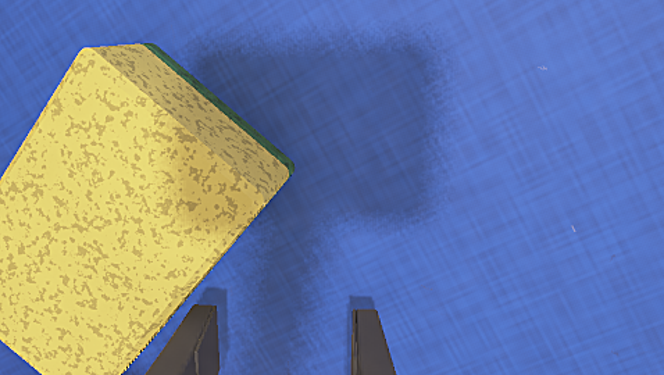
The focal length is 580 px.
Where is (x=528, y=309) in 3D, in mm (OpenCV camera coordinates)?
(56, 34, 166)

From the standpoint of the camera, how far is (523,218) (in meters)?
0.159

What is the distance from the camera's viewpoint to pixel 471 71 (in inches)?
5.94

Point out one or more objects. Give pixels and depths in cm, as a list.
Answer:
- sponge [111,215]: 14.2 cm

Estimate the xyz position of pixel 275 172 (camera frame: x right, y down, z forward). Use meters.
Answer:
(-0.015, -0.004, 0.150)

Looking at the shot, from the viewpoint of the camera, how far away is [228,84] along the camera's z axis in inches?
6.43

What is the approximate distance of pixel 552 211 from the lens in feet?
0.516

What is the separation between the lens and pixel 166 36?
0.163 m

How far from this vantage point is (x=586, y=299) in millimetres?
162

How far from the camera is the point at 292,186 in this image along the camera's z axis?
16.8cm

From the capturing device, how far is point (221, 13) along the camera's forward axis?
0.158 metres

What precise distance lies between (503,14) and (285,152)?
0.069m
